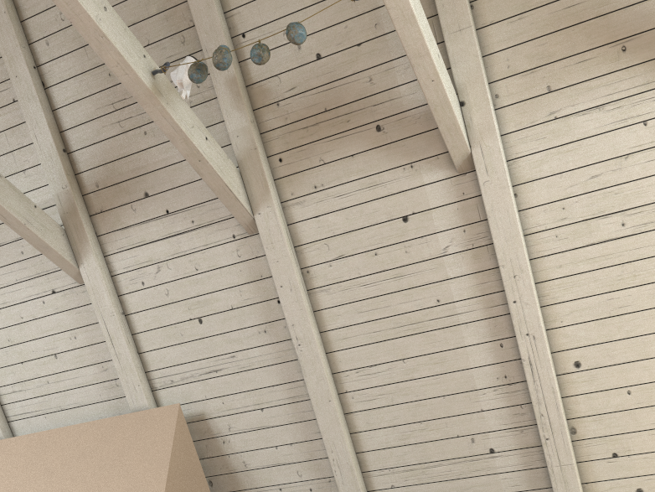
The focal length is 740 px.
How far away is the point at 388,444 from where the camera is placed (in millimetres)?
2027

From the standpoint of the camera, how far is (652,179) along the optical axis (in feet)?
5.63

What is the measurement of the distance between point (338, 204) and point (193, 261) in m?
0.47

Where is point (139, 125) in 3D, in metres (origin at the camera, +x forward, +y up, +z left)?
(2.15, 0.33, 0.52)

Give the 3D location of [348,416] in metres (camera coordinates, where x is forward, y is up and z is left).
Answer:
(2.06, -0.48, -0.06)

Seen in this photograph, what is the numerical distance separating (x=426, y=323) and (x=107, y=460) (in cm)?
104

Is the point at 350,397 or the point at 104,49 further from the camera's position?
the point at 350,397

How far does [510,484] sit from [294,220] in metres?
0.93

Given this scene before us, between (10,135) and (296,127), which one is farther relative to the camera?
(10,135)

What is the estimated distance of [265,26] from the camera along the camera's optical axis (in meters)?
1.98

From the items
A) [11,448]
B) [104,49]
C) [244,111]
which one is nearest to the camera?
[104,49]

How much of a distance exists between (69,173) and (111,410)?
2.41 feet

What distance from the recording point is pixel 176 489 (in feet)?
6.67

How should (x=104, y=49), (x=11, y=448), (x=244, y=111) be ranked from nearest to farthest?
(x=104, y=49), (x=244, y=111), (x=11, y=448)

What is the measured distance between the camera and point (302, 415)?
210 centimetres

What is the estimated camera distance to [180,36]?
207 cm

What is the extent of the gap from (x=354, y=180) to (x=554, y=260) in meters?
0.55

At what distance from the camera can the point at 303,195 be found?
2015mm

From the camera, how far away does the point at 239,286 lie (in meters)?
2.12

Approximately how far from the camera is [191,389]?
222cm

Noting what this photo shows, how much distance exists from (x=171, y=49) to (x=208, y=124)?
211 millimetres

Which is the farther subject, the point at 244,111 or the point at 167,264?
the point at 167,264

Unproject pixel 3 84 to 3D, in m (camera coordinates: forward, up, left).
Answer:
(2.28, 0.46, 0.93)
